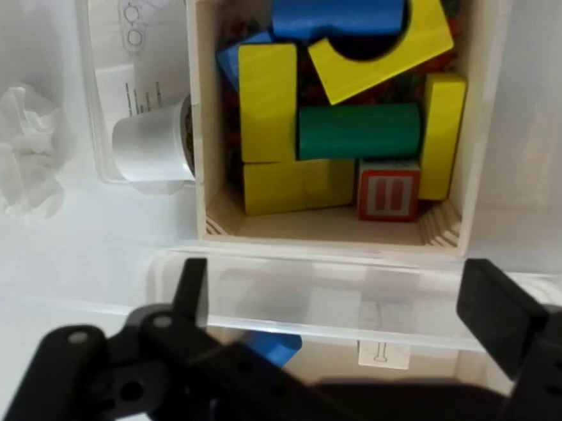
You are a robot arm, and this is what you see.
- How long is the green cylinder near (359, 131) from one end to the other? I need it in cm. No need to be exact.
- Roughly 6 cm
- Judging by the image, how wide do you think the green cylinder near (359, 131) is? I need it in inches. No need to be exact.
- Roughly 1 in
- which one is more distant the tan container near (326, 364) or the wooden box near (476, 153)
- The tan container
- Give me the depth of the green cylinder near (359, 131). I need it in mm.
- Roughly 241 mm
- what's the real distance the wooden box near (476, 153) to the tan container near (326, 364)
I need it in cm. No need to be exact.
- Roughly 19 cm
